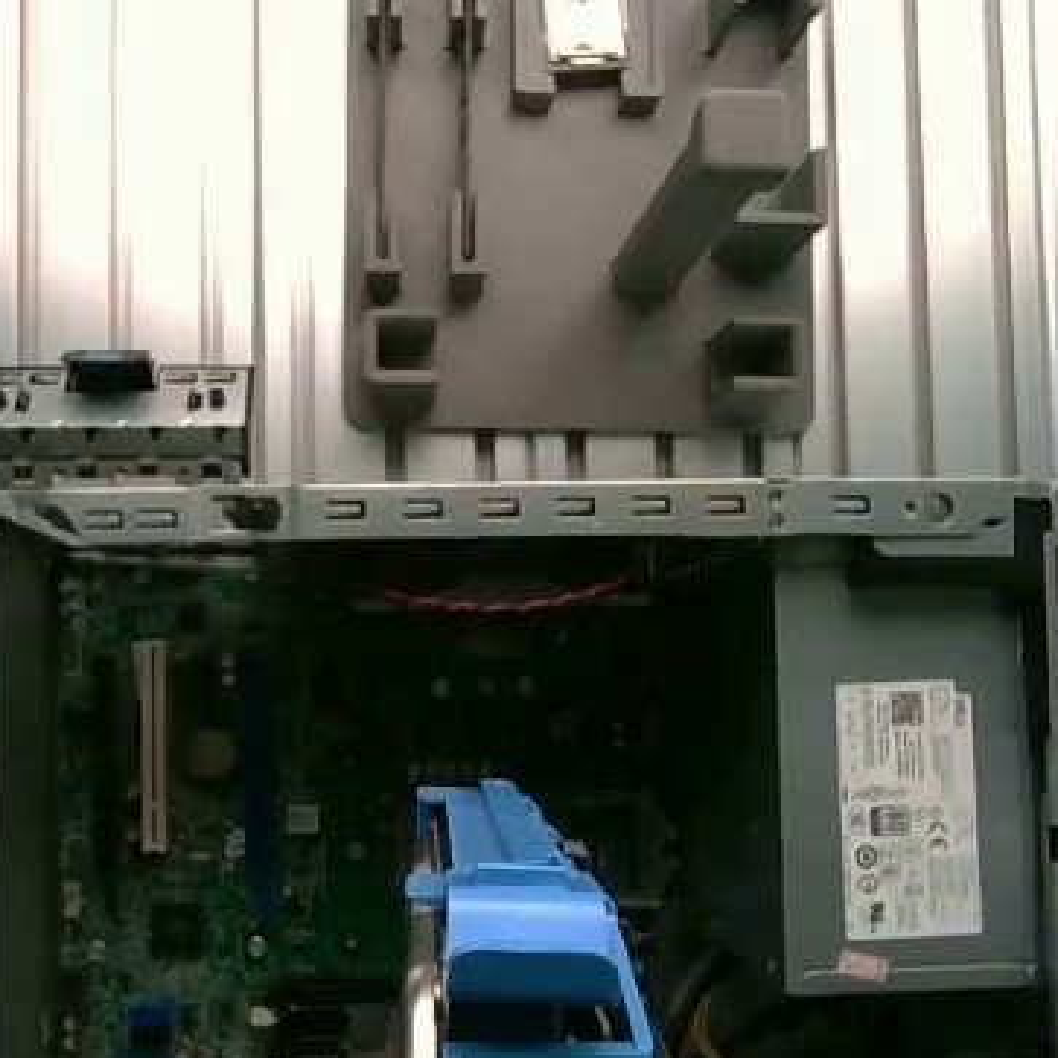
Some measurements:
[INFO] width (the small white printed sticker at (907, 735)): 4.2 cm
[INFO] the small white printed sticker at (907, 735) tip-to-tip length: 7.7 cm
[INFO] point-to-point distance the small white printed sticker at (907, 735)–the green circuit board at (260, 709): 25.0 cm
